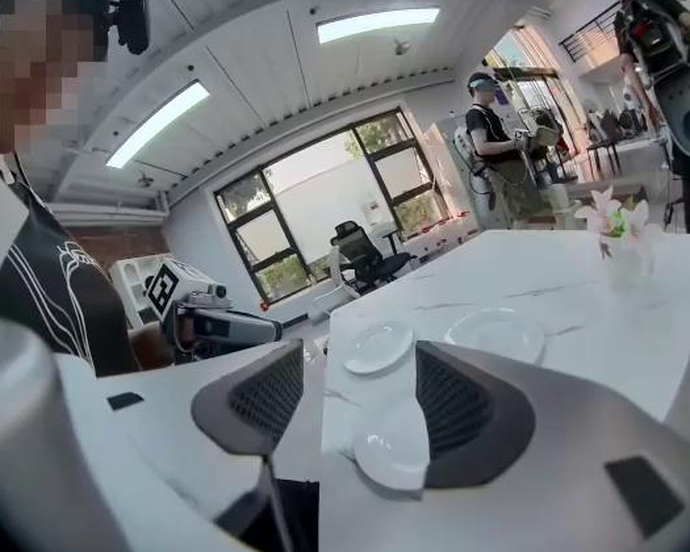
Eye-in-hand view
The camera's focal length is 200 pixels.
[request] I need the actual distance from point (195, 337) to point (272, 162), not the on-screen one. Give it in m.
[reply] 3.62
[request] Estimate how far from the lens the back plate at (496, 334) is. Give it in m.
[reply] 0.26
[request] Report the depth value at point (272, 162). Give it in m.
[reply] 3.01
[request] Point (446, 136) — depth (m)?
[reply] 2.22
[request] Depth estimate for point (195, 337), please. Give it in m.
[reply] 0.22
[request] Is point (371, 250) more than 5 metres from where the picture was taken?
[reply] No.
